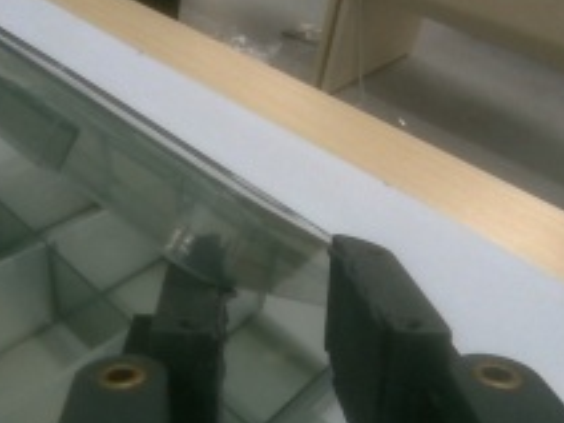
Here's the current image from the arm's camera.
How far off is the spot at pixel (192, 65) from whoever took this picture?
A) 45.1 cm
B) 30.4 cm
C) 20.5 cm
A) 45.1 cm
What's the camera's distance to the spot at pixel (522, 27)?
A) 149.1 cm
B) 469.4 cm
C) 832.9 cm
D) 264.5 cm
A) 149.1 cm
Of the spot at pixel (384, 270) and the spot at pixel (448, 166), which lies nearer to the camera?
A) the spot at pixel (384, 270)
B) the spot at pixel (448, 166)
A) the spot at pixel (384, 270)
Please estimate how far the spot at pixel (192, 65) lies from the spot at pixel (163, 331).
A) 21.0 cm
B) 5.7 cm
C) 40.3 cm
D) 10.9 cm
C) 40.3 cm
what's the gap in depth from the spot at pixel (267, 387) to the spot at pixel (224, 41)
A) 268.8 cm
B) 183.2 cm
B) 183.2 cm
